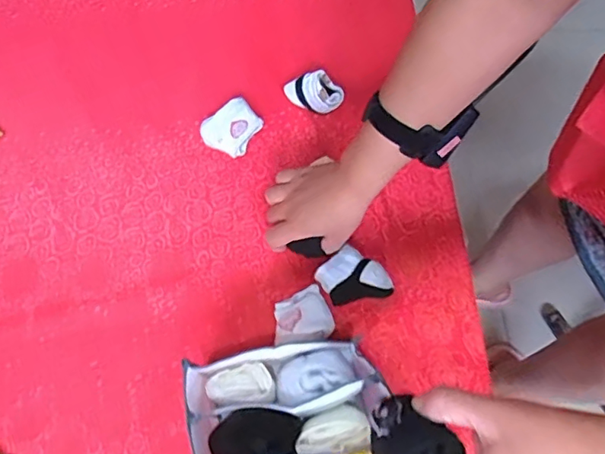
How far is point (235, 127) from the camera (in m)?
0.673
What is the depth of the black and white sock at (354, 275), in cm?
57.9
